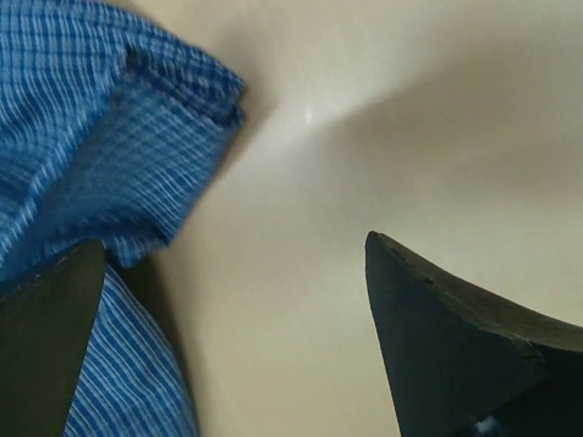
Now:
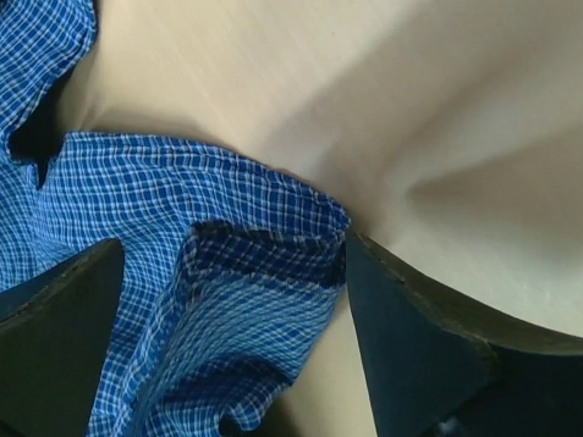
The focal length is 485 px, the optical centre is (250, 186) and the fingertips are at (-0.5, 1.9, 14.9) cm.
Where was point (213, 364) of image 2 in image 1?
[102, 216]
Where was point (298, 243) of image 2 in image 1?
[203, 86]
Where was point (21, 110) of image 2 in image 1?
out of view
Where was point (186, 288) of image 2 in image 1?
[111, 90]
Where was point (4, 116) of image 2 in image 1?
out of view
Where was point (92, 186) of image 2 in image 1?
[19, 39]
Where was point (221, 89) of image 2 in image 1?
out of view
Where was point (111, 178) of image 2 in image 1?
[42, 33]
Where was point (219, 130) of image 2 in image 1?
[150, 6]
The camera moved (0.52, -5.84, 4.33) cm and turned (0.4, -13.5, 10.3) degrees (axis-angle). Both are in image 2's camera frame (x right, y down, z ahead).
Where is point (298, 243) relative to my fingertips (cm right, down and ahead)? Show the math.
In image 1: (203, 86)
Lens distortion: small
With the camera's turn undone = (203, 86) rotated by (-0.4, 13.5, -10.3) degrees = (300, 89)
Parallax in y = 89 - 243 = -154 px
Pixels from centre = 89 - 186 = -97 px
Depth = (focal length · move down - pixels from centre · move ahead) / parallax = (485 · (-5.84) - (-97) · 4.33) / (-154) = (-2832.4 - (-420.01)) / (-154) = -2412.39 / (-154) = 15.7 cm
Right of the camera = (x - centre x) · depth / focal length = (298 - 250) · 15.7 / 485 = 1.6 cm
Down from the camera = (y - centre y) · depth / focal length = (243 - 186) · 15.7 / 485 = 1.8 cm
Offset = (right, down, depth) - fingertips = (1.6, 1.8, 15.7) - (-0.5, 1.9, 14.9) = (2.1, -0.1, 0.8) cm
Is that point where the fingertips would close? maybe
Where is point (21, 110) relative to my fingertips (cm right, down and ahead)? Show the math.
In image 1: out of view, so can't triangulate
Depth ≈ 22.6 cm
Right of the camera = (x - centre x) · depth / focal length = (21 - 250) · 22.6 / 485 = -10.7 cm
Down from the camera = (y - centre y) · depth / focal length = (110 - 186) · 22.6 / 485 = -3.5 cm
Offset = (right, down, depth) - fingertips = (-10.7, -3.5, 22.6) - (-0.5, 1.9, 14.9) = (-10.2, -5.4, 7.7) cm
Is that point where the fingertips would close? no
